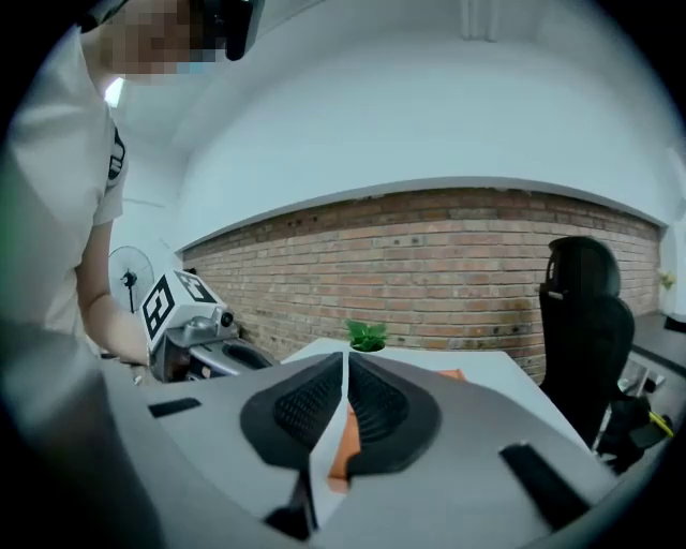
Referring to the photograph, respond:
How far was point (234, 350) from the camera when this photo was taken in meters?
0.15

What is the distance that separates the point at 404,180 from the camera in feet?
1.96

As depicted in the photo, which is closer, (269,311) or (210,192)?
(269,311)

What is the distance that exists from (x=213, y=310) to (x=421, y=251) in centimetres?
75.9

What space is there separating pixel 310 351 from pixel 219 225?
1.28m

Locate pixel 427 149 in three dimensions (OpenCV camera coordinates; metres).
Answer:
(0.349, -0.535, 0.548)

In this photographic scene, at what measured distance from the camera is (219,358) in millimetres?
116

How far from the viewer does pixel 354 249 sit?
829 mm

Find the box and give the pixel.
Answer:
(343, 445)

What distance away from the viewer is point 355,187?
67.8cm

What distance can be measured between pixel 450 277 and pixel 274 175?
3.686 feet

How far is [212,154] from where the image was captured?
1243 millimetres

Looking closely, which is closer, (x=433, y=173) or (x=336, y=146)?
(x=433, y=173)

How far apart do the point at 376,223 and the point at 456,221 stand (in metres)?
0.38

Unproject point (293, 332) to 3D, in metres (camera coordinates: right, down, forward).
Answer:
(-0.341, 0.380, 0.990)

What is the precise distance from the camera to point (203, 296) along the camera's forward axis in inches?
6.39

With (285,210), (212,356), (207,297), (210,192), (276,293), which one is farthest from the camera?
(210,192)

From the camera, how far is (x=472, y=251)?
61.4 cm

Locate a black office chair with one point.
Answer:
(584, 322)
